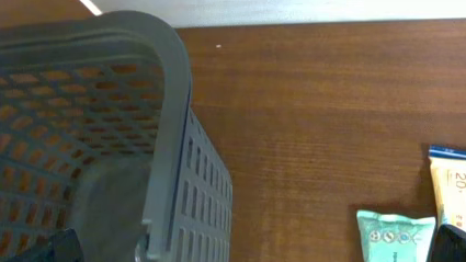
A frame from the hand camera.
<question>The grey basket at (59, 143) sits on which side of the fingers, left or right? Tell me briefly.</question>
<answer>left</answer>
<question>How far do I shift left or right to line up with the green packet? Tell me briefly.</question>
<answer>Roughly 6.0 inches right for the green packet.</answer>
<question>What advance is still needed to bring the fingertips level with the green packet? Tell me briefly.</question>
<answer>Approx. 9.0 inches.</answer>
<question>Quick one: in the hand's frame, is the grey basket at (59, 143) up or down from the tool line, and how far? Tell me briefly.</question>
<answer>Move 6.0 inches down.</answer>
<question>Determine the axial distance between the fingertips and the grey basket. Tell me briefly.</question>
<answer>About 12.8 inches.</answer>
